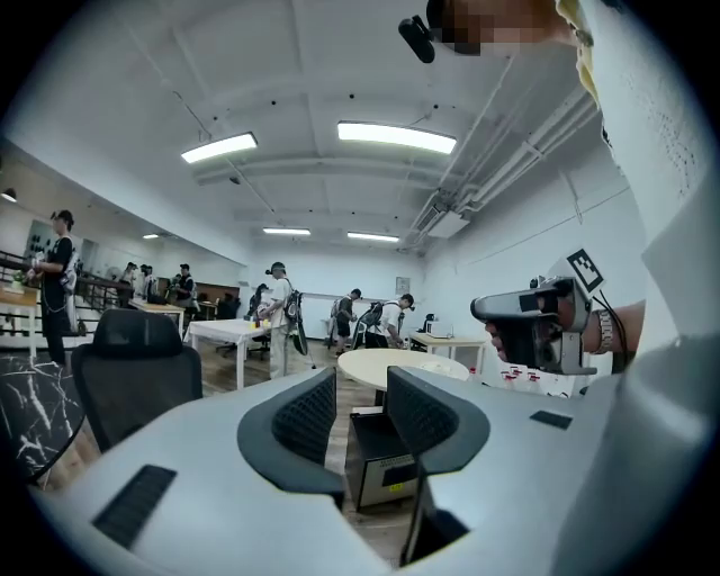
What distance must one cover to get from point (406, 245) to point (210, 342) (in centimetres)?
667.6

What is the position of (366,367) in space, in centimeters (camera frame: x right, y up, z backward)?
(4.1, -62.4, -118.4)

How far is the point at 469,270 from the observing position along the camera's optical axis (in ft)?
11.378

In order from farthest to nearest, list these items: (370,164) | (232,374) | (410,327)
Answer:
1. (410,327)
2. (370,164)
3. (232,374)

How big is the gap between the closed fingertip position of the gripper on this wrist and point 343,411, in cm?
221.1

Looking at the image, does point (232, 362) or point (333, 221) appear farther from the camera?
point (333, 221)

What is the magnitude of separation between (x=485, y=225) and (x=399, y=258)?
3580 mm

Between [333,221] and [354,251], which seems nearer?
[333,221]

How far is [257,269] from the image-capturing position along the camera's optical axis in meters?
5.832

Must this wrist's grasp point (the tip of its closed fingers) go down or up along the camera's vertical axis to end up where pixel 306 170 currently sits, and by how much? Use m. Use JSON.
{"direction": "up", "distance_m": 2.310}

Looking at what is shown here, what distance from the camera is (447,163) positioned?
2660mm

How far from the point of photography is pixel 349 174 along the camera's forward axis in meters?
2.964

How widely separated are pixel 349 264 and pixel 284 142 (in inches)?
169.20

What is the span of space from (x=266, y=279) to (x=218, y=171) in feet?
12.890

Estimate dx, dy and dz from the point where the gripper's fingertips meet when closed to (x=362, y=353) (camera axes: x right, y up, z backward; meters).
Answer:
(0.014, -0.637, -1.478)

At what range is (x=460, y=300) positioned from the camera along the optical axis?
3711mm

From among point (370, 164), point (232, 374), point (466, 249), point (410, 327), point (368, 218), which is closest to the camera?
point (232, 374)

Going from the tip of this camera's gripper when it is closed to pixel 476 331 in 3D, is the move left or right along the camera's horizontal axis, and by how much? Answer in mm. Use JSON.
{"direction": "right", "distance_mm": 2320}

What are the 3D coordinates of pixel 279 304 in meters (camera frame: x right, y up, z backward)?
(-1.084, -0.280, -2.136)

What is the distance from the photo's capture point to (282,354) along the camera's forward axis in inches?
85.32

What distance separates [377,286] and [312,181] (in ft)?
13.135

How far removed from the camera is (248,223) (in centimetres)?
482.3

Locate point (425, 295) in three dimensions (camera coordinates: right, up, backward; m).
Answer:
(2.385, -0.434, -5.968)

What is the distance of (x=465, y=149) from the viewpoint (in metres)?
2.270

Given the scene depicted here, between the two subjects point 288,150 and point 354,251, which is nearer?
point 288,150

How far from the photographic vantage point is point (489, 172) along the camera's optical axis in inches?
95.33

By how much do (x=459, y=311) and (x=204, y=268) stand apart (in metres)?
7.801
